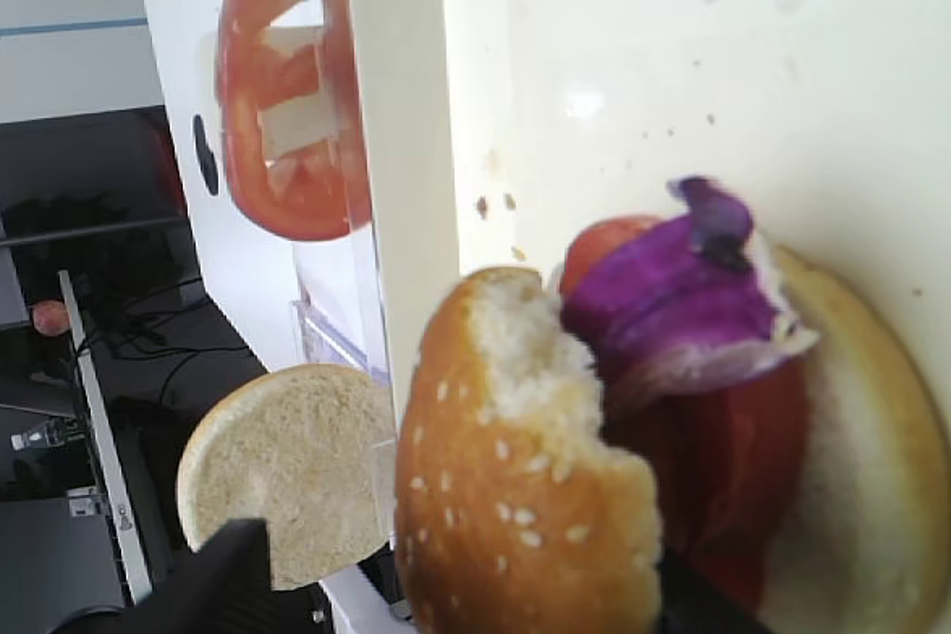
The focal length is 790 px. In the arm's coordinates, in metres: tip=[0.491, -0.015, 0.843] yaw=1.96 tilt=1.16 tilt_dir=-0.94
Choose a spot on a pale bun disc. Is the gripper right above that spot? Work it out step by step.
Pale bun disc: pixel (280, 453)
Going straight down, the gripper lands at: (647, 508)
Gap right in the image ~ -0.152 m
Gap up in the image ~ -0.097 m (as if seen from straight overhead; perspective puts the point's pixel above the landing spot)
Image right, in the arm's axes = (cos(yaw), sin(yaw)) = (cos(1.96), sin(1.96)) = (-0.379, 0.925)
Image up, in the arm's axes = (-sin(yaw), cos(yaw)) = (-0.925, -0.379)
Move = gap right * image right + gap up * image up = -0.152 * (-0.379, 0.925) + (-0.097) * (-0.925, -0.379) = (0.147, -0.104) m
Goal = tip + move = (0.491, -0.015) + (0.147, -0.104) = (0.638, -0.119) m
Length of the move = sqrt(0.147**2 + (-0.104)**2) = 0.180 m
Lined up (within 0.02 m)? 0.180 >= 0.02, so no
